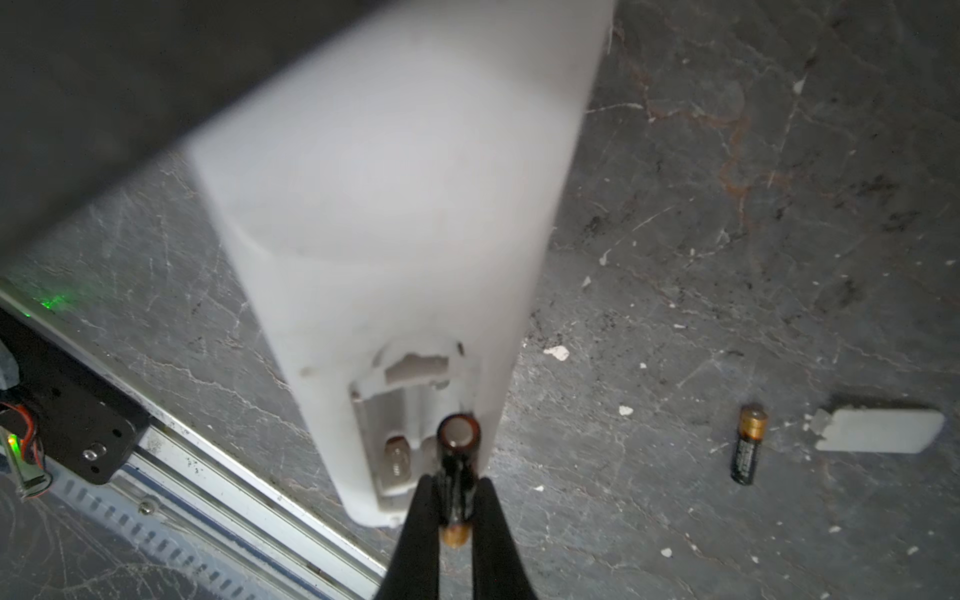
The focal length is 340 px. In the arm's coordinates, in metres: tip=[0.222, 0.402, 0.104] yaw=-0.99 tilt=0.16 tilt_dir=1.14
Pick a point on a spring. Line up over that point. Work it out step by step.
Spring: pixel (395, 460)
Spot straight below the gripper: (470, 340)
Gap right in the picture ~ -0.017 m
Gap up in the picture ~ 0.007 m, ignoring height (the point only appears below the landing spot because of the viewpoint)
Picture right, in the arm's axes = (cos(yaw), sin(yaw)) = (cos(-0.99), sin(-0.99)) = (0.549, -0.836)
Picture up, in the arm's axes = (-sin(yaw), cos(yaw)) = (0.836, 0.549)
Move = gap right * picture right + gap up * picture up = -0.017 * (0.549, -0.836) + 0.007 * (0.836, 0.549) = (-0.003, 0.018) m
New position = tip + move = (0.222, 0.402) + (-0.003, 0.018) = (0.219, 0.420) m
Length of the move = sqrt((-0.003)**2 + 0.018**2) = 0.018 m
Lined up before moving (within 0.02 m)? 0.018 < 0.02, so yes
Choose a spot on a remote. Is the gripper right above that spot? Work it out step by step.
Remote: pixel (395, 208)
Spot straight below the gripper: (470, 340)
Gap right in the picture ~ -0.006 m
Gap up in the picture ~ 0.075 m
Picture right, in the arm's axes = (cos(yaw), sin(yaw)) = (cos(-0.99), sin(-0.99)) = (0.549, -0.836)
Picture up, in the arm's axes = (-sin(yaw), cos(yaw)) = (0.836, 0.549)
Move = gap right * picture right + gap up * picture up = -0.006 * (0.549, -0.836) + 0.075 * (0.836, 0.549) = (0.059, 0.046) m
New position = tip + move = (0.222, 0.402) + (0.059, 0.046) = (0.281, 0.448) m
Length of the move = sqrt(0.059**2 + 0.046**2) = 0.075 m
Lined up (within 0.02 m)? 0.075 >= 0.02, so no
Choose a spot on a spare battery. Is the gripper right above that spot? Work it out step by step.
Spare battery: pixel (748, 444)
Spot straight below the gripper: (470, 340)
Gap right in the picture ~ 0.152 m
Gap up in the picture ~ -0.048 m
Picture right, in the arm's axes = (cos(yaw), sin(yaw)) = (cos(-0.99), sin(-0.99)) = (0.549, -0.836)
Picture up, in the arm's axes = (-sin(yaw), cos(yaw)) = (0.836, 0.549)
Move = gap right * picture right + gap up * picture up = 0.152 * (0.549, -0.836) + (-0.048) * (0.836, 0.549) = (0.043, -0.153) m
New position = tip + move = (0.222, 0.402) + (0.043, -0.153) = (0.265, 0.249) m
Length of the move = sqrt(0.043**2 + (-0.153)**2) = 0.159 m
Lined up (within 0.02 m)? 0.159 >= 0.02, so no
